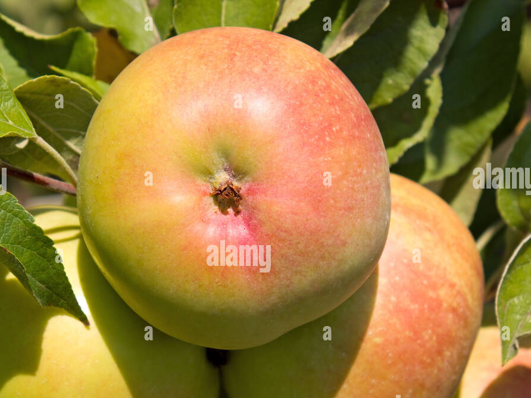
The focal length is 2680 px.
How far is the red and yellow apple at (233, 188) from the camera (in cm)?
65.6
